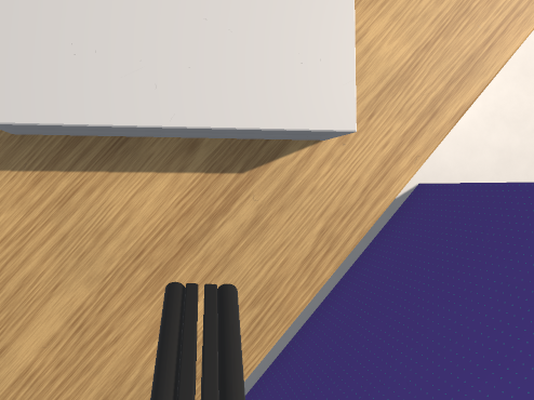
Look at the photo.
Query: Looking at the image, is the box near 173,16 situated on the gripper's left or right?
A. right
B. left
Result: B
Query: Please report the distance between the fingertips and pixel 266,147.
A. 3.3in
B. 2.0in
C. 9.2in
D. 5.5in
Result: C
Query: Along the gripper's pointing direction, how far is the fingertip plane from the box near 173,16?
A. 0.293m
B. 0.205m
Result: B
